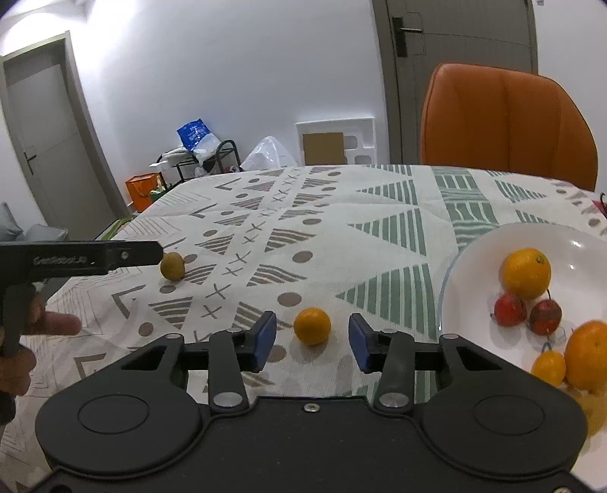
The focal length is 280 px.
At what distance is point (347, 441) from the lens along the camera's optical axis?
0.147 ft

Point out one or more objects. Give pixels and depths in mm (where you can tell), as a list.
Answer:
- small yellow fruit [548, 367]
- small orange [312, 326]: 174 mm
- white bowl [474, 266]: 170 mm

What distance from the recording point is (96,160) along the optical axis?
1947 millimetres

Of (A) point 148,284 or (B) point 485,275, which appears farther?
(A) point 148,284

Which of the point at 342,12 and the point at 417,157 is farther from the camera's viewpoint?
the point at 417,157

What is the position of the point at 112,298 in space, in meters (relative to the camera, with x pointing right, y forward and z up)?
(-0.214, 0.247, -0.051)

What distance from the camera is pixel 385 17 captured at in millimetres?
1028

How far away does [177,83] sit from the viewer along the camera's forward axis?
157.5cm

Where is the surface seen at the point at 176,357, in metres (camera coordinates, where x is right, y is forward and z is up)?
(-0.041, 0.074, -0.032)

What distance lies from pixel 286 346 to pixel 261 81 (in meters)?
1.688

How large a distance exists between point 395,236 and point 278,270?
0.109 meters

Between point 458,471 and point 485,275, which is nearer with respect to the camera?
point 458,471

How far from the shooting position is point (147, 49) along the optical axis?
1.418m

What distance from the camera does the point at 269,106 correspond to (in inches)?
60.78

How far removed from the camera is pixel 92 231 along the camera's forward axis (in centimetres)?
207.6

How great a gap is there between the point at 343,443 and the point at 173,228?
14.48 inches

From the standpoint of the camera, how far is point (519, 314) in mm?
140

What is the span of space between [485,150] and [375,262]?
490 millimetres
